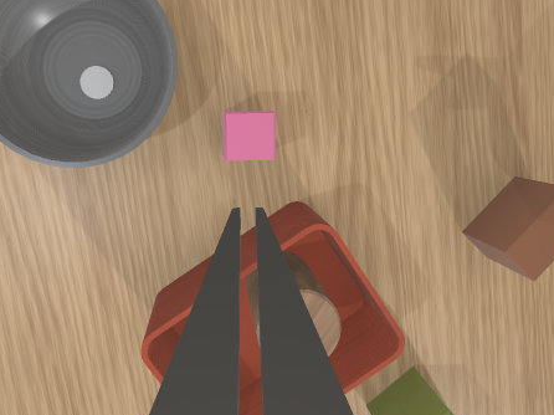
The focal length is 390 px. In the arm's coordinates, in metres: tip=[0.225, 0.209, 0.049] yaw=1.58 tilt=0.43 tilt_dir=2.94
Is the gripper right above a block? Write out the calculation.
Block: at (249, 136)
Spot straight below the gripper: (226, 159)
Gap right in the image ~ 0.013 m
Gap up in the image ~ 0.013 m
Image right, in the arm's axes = (cos(yaw), sin(yaw)) = (cos(1.58), sin(1.58)) = (-0.009, 1.000)
Image up, in the arm's axes = (-sin(yaw), cos(yaw)) = (-1.000, -0.009)
Move = gap right * image right + gap up * image up = 0.013 * (-0.009, 1.000) + 0.013 * (-1.000, -0.009) = (-0.013, 0.013) m
Target = tip + move = (0.225, 0.209) + (-0.013, 0.013) = (0.212, 0.222) m
Distance to move = sqrt((-0.013)**2 + 0.013**2) = 0.018 m
Lined up (within 0.02 m)? 0.018 < 0.02, so yes
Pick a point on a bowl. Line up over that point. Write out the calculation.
Bowl: at (50, 51)
Spot straight below the gripper: (226, 159)
Gap right in the image ~ -0.103 m
Gap up in the image ~ 0.064 m
Image right, in the arm's axes = (cos(yaw), sin(yaw)) = (cos(1.58), sin(1.58)) = (-0.009, 1.000)
Image up, in the arm's axes = (-sin(yaw), cos(yaw)) = (-1.000, -0.009)
Move = gap right * image right + gap up * image up = -0.103 * (-0.009, 1.000) + 0.064 * (-1.000, -0.009) = (-0.063, -0.104) m
Target = tip + move = (0.225, 0.209) + (-0.063, -0.104) = (0.162, 0.105) m
Distance to move = sqrt((-0.063)**2 + (-0.104)**2) = 0.122 m
Lined up before the move (within 0.02 m)? 0.122 >= 0.02, so no
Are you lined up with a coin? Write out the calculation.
Coin: at (97, 82)
Spot straight below the gripper: (226, 159)
Gap right in the image ~ -0.076 m
Gap up in the image ~ 0.046 m
Image right, in the arm's axes = (cos(yaw), sin(yaw)) = (cos(1.58), sin(1.58)) = (-0.009, 1.000)
Image up, in the arm's axes = (-sin(yaw), cos(yaw)) = (-1.000, -0.009)
Move = gap right * image right + gap up * image up = -0.076 * (-0.009, 1.000) + 0.046 * (-1.000, -0.009) = (-0.045, -0.076) m
Target = tip + move = (0.225, 0.209) + (-0.045, -0.076) = (0.180, 0.133) m
Distance to move = sqrt((-0.045)**2 + (-0.076)**2) = 0.088 m
Lined up (within 0.02 m)? 0.088 >= 0.02, so no
